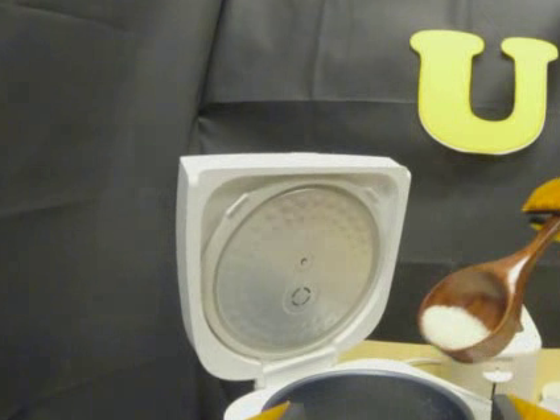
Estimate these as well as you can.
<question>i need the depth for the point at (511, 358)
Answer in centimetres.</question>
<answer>45.7</answer>
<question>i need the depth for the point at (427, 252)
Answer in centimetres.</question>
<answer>88.9</answer>
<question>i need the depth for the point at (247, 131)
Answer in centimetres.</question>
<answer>99.6</answer>
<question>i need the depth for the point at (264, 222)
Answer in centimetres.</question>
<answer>37.4</answer>
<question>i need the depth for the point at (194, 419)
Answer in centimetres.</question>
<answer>95.2</answer>
